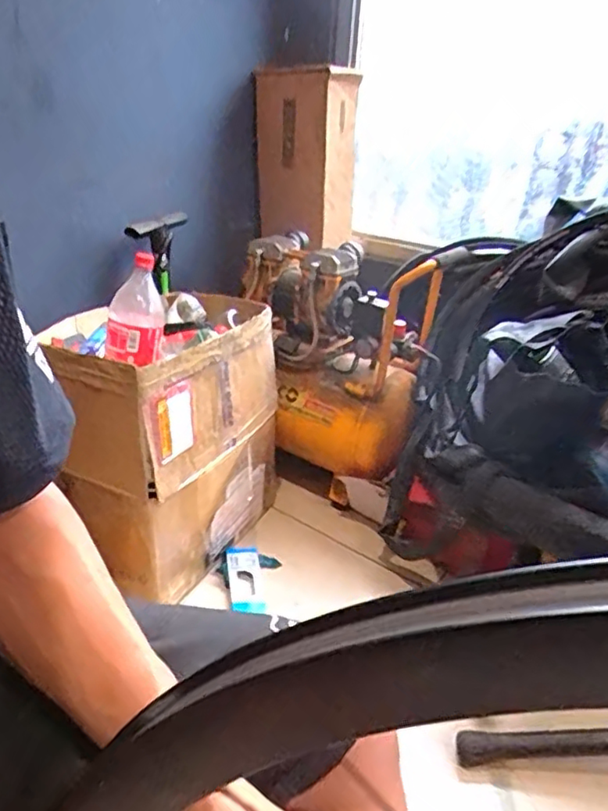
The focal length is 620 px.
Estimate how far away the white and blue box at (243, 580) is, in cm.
130.2
